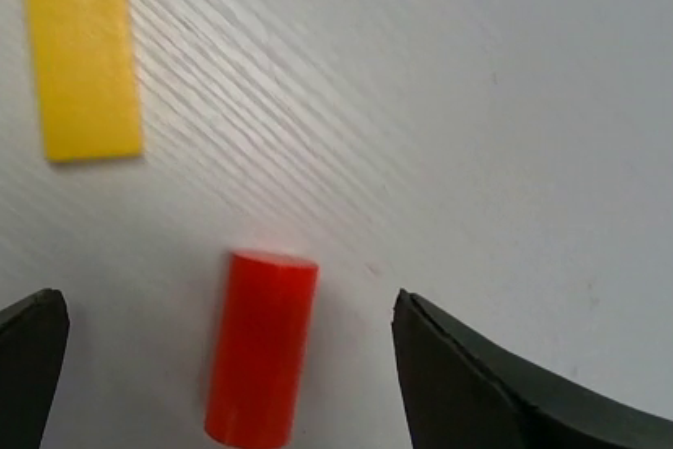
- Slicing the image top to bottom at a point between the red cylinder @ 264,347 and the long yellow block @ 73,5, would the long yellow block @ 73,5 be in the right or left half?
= left
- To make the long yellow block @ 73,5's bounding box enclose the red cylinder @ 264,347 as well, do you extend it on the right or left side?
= right
